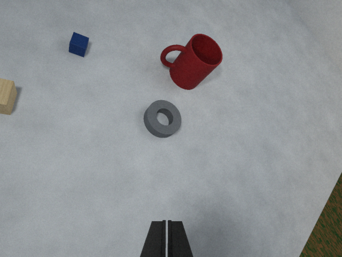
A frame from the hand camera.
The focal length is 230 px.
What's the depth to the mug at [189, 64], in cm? The camera is 40.6 centimeters from the mug at [189, 64].
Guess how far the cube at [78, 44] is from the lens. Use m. Approximately 0.367 meters.
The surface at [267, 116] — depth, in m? 0.545 meters, roughly.
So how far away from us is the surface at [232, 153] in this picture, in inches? About 18.1 inches from the camera.
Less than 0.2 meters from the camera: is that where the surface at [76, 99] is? No.
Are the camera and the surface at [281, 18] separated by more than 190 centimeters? No.
